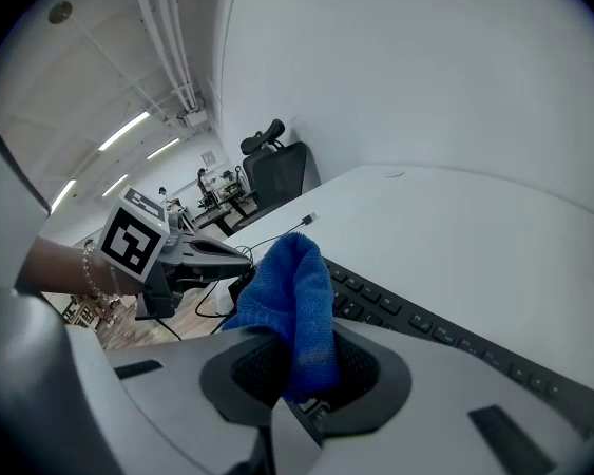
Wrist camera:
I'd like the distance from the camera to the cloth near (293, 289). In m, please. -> 0.100 meters.
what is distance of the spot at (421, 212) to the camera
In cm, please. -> 22.1 centimeters.
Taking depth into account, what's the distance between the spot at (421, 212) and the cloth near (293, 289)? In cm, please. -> 25.3 centimeters.
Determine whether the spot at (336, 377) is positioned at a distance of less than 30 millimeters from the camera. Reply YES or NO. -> NO.
